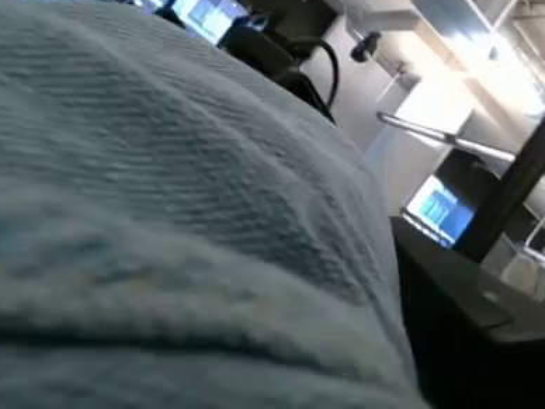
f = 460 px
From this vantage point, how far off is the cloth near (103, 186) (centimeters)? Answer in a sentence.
The camera is 5.6 centimetres from the cloth near (103, 186).

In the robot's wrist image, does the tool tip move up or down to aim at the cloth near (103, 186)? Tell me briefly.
Up, in the image.

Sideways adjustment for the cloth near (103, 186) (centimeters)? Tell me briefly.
Roughly 3.5 centimetres to the left.

